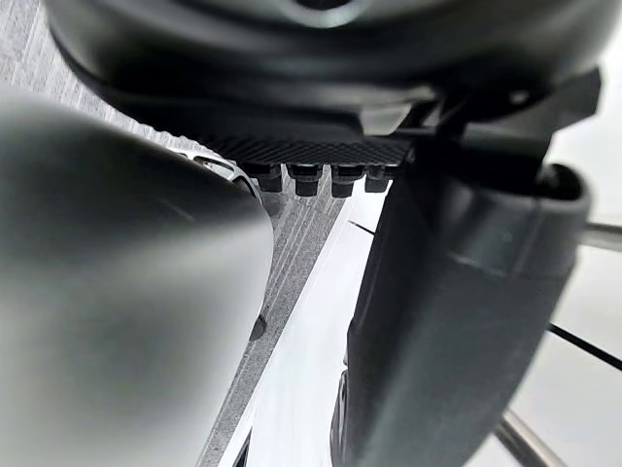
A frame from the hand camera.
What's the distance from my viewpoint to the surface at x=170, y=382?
~0.07m.

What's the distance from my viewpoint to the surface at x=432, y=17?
~0.04m.

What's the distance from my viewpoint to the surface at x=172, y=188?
~0.08m.

